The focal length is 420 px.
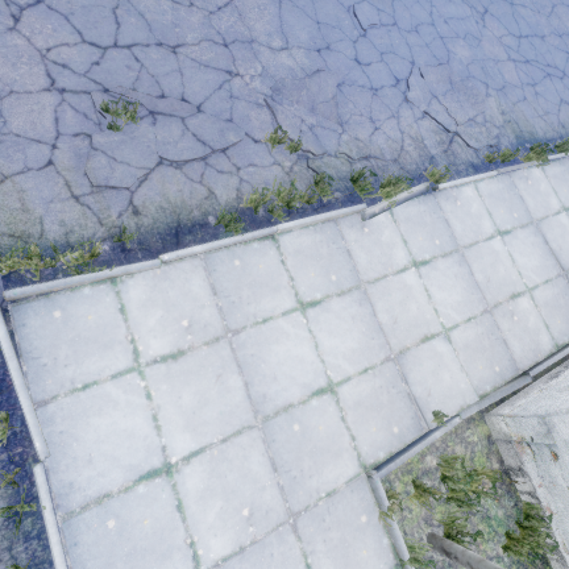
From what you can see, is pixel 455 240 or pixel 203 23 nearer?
pixel 203 23

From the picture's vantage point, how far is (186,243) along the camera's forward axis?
496 centimetres

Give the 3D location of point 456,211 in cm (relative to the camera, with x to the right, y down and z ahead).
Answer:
(281, -123, 685)

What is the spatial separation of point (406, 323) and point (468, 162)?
339 centimetres

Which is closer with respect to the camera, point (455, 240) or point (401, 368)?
point (401, 368)

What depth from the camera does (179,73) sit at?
215 inches

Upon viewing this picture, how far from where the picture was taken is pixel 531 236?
7.40m

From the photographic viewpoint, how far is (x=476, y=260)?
6733mm

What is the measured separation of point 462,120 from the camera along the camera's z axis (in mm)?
7486

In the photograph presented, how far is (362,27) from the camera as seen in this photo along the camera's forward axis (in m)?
7.00

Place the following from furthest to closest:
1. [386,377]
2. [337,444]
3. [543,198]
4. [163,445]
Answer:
[543,198] → [386,377] → [337,444] → [163,445]

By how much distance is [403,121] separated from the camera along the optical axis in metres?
6.91

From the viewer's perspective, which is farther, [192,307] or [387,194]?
[387,194]

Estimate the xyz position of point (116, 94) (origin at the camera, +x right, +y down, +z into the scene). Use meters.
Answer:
(-2.13, -2.42, 5.04)

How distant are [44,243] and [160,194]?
1356 mm

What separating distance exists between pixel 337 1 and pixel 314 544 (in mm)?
8142

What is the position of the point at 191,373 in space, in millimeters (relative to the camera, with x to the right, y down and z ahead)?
(-1003, 921, 4661)

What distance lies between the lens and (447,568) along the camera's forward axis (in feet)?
17.4

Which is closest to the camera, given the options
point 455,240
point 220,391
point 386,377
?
point 220,391

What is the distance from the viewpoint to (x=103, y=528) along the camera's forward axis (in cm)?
407

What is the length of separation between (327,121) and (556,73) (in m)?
6.76

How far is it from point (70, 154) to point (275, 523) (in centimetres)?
458

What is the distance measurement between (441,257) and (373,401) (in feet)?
8.16
